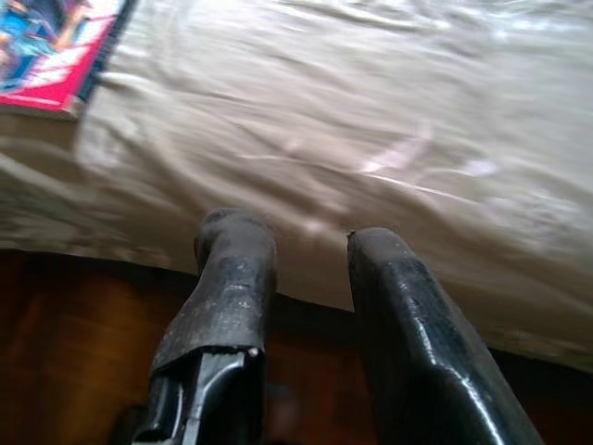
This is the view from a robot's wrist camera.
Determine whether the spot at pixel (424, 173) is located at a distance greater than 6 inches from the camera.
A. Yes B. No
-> A
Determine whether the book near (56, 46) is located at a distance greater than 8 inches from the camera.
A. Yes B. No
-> A
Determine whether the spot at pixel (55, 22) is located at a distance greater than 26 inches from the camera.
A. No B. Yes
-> A
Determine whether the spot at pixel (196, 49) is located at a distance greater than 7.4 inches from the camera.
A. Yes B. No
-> A
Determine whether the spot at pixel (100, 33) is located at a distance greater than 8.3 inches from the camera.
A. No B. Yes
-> B
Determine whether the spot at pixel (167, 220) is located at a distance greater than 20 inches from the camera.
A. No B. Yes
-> A
